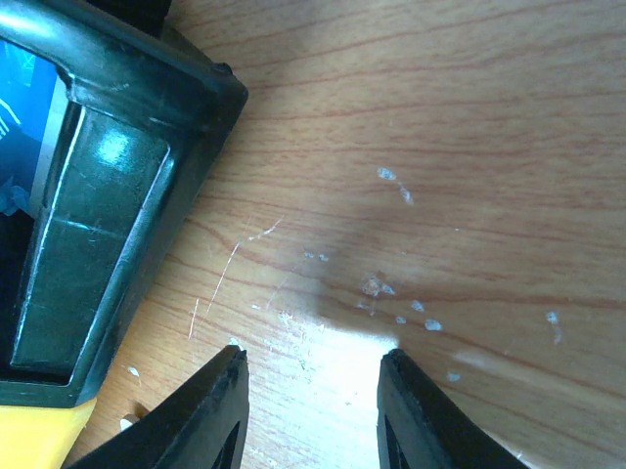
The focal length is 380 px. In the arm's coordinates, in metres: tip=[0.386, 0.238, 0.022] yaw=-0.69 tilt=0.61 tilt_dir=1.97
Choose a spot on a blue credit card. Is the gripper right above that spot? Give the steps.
Blue credit card: pixel (29, 77)
Going straight down, the gripper lands at: (338, 345)
Gap right in the image: about -0.091 m
Gap up in the image: about 0.074 m
Image right, in the arm's axes = (cos(yaw), sin(yaw)) = (cos(-0.69), sin(-0.69)) = (0.771, -0.637)
Image up, in the arm's axes = (-sin(yaw), cos(yaw)) = (0.637, 0.771)
Move = gap right * image right + gap up * image up = -0.091 * (0.771, -0.637) + 0.074 * (0.637, 0.771) = (-0.023, 0.115) m
Goal = tip + move = (0.386, 0.238) + (-0.023, 0.115) = (0.363, 0.353) m
Length of the move = sqrt((-0.023)^2 + 0.115^2) = 0.117 m
Lined up (within 0.02 m)? 0.117 >= 0.02, so no
